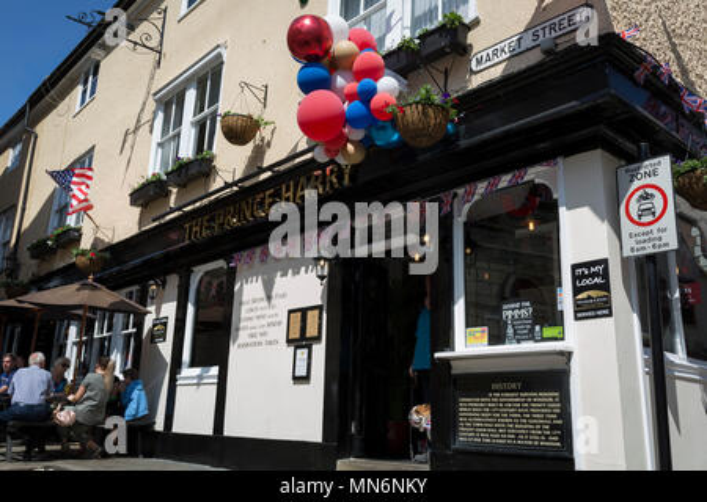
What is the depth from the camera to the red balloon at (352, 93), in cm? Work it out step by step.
Edge pixels: (351, 81), (351, 102)
Physical size across the line of sight ≈ 21.0 cm
Size in pixels = 102 − 81 = 21 px
Focal length ≈ 640 px
Distance from the camera = focal length × physical size / size in pixels = 640 × 21.0 / 21 = 640.0 cm
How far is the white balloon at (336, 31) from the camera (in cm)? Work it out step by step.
Edge pixels: (327, 15), (336, 43)
Physical size across the line of sight ≈ 33.1 cm
Size in pixels = √((336 − 327)² + (43 − 15)²) = 29 px
Distance from the camera = focal length × physical size / size in pixels = 640 × 33.1 / 29 = 730.5 cm
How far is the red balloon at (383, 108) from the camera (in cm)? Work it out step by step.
Edge pixels: (383, 92), (383, 121)
Physical size across the line of sight ≈ 28.9 cm
Size in pixels = 121 − 92 = 29 px
Distance from the camera = focal length × physical size / size in pixels = 640 × 28.9 / 29 = 637.8 cm
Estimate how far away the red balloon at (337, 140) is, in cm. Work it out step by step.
Edge pixels: (326, 148), (346, 134)
Physical size across the line of sight ≈ 26.4 cm
Size in pixels = √((346 − 326)² + (148 − 134)²) = 24 px
Distance from the camera = focal length × physical size / size in pixels = 640 × 26.4 / 24 = 704.0 cm
